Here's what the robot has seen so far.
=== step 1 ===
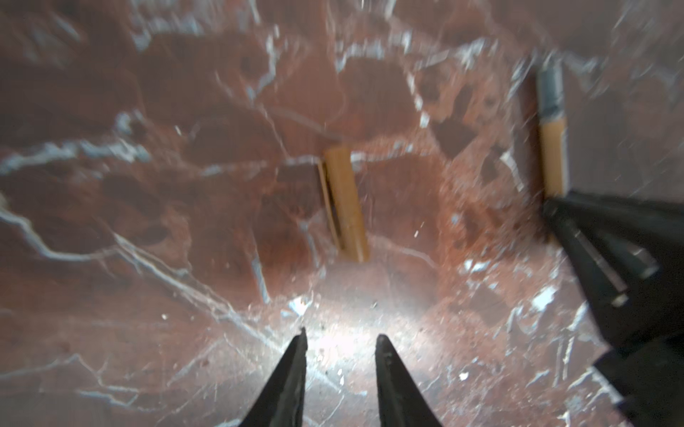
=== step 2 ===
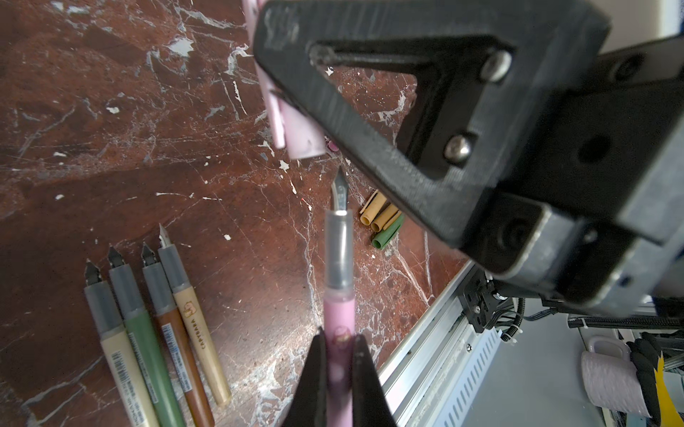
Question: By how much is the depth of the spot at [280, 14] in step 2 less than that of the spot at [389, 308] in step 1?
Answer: 8.3 cm.

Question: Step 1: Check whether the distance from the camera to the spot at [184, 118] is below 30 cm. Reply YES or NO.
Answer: YES.

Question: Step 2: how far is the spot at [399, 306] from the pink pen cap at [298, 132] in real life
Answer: Around 25.8 cm.

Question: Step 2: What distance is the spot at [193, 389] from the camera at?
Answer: Around 15.5 cm.

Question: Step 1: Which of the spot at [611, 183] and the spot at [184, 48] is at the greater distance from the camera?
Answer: The spot at [611, 183].

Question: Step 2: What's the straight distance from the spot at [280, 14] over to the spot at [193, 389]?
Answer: Around 19.7 cm.

